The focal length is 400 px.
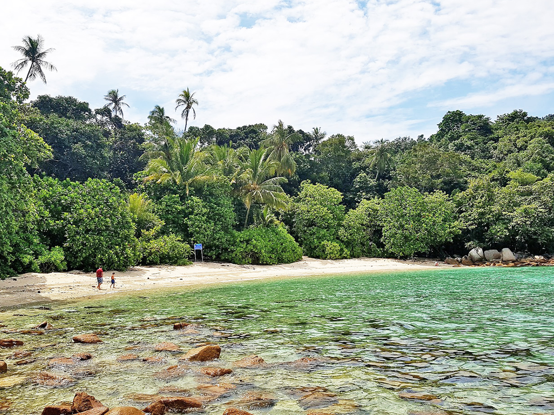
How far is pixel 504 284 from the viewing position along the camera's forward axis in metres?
20.3

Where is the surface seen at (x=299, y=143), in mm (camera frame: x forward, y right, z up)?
(64057, 3573, 10213)

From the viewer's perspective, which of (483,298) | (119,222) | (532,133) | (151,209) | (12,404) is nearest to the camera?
(12,404)

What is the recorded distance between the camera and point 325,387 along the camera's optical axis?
5.42m

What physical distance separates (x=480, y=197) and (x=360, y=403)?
39891mm

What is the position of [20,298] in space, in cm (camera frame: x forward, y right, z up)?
(1497, -985, -350)

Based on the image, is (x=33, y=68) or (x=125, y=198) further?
(x=33, y=68)

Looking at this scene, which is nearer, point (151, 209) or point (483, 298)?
point (483, 298)

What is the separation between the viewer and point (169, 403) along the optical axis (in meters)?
4.56

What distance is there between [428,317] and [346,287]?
8.97 metres

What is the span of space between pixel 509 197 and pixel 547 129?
20.9m

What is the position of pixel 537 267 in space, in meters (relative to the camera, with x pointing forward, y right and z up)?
(34.09, 21.30, -4.90)

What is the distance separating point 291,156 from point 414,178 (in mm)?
14396

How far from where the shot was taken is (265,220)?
3525cm

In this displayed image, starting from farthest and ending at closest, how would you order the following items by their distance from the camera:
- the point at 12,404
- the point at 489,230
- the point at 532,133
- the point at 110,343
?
the point at 532,133
the point at 489,230
the point at 110,343
the point at 12,404

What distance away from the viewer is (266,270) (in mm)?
29872

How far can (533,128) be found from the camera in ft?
186

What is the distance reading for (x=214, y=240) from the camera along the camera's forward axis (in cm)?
2985

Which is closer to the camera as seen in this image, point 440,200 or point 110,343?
point 110,343

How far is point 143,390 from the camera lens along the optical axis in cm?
526

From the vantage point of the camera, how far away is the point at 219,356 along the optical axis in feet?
22.9

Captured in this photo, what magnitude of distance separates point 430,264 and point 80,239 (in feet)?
101

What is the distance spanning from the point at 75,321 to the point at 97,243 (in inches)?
489
